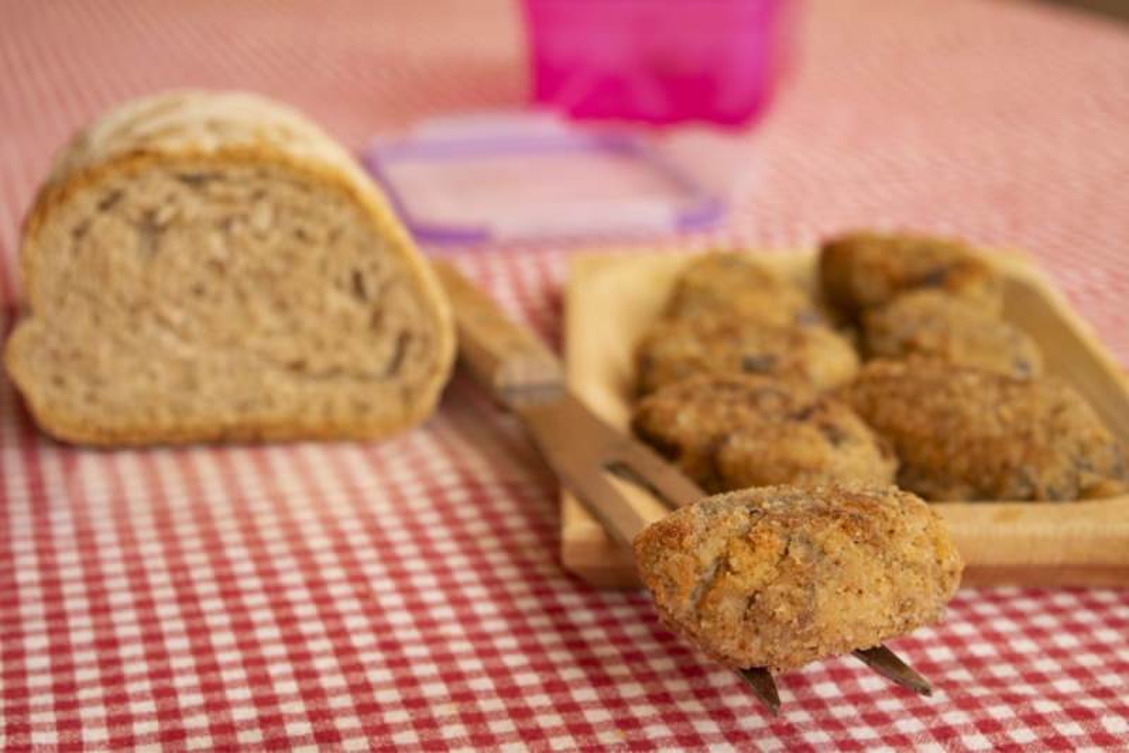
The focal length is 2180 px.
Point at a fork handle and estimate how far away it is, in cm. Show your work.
Location: (497, 341)
Endpoints: (432, 262), (536, 388)
Apparent size = √((536 - 432)² + (388 - 262)²) = 163 px
Real size ≈ 4.6 cm
Distance = focal length · real size / apparent size = 2180 · 4.6 / 163 = 61.5 cm
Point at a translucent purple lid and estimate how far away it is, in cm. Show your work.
Location: (534, 181)
Endpoints: (364, 164), (720, 203)
Apparent size = √((720 - 364)² + (203 - 164)²) = 358 px
Real size ≈ 13.1 cm
Distance = focal length · real size / apparent size = 2180 · 13.1 / 358 = 79.8 cm
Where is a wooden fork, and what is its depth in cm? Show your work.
Location: (590, 443)
Endpoints: (433, 265), (929, 693)
Apparent size = √((929 - 433)² + (693 - 265)²) = 655 px
Real size ≈ 17.2 cm
Distance = focal length · real size / apparent size = 2180 · 17.2 / 655 = 57.2 cm
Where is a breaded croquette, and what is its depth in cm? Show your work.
Location: (798, 573)
Endpoints: (642, 578), (961, 564)
Apparent size = √((961 - 642)² + (578 - 564)²) = 319 px
Real size ≈ 6.8 cm
Distance = focal length · real size / apparent size = 2180 · 6.8 / 319 = 46.5 cm
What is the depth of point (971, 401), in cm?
54.7
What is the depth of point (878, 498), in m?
0.480
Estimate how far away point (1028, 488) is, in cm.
53.3
